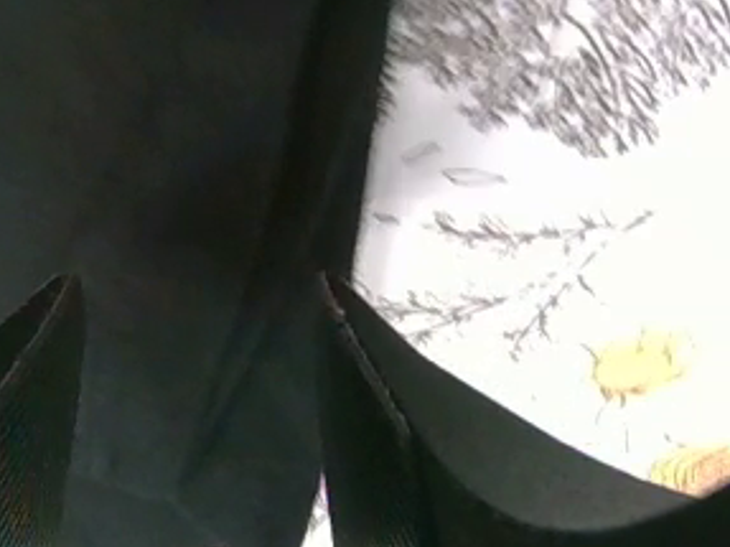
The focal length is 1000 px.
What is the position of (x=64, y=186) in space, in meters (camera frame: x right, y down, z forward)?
(-0.050, -0.014, 0.162)

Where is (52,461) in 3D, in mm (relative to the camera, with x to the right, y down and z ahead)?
(-37, 22, 116)

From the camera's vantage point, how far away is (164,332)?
18.5cm

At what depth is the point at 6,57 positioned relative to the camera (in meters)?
0.145

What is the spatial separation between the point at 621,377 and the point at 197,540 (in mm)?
104

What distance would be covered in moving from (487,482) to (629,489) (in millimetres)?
10

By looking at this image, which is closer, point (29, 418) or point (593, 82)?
point (29, 418)

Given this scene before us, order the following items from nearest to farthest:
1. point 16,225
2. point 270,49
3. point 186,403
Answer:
point 270,49
point 16,225
point 186,403

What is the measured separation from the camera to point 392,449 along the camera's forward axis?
0.088m

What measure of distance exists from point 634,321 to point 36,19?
4.45 inches

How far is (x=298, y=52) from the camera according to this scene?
0.474 ft

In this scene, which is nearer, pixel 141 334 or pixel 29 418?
pixel 29 418

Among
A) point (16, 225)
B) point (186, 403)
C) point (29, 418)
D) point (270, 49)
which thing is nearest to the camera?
point (29, 418)

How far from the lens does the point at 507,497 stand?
2.92 inches

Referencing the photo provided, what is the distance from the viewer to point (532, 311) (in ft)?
0.598

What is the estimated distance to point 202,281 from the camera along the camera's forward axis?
17.6cm

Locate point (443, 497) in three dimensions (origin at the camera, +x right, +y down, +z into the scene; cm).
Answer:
(0.5, 1.6, 7.4)

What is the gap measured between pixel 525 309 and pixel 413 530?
0.107m

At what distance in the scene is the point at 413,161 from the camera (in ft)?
0.524

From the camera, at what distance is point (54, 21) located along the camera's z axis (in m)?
0.140

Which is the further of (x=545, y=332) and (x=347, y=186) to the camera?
(x=545, y=332)

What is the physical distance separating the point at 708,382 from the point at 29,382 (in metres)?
0.133

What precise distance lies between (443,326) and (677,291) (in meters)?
0.039
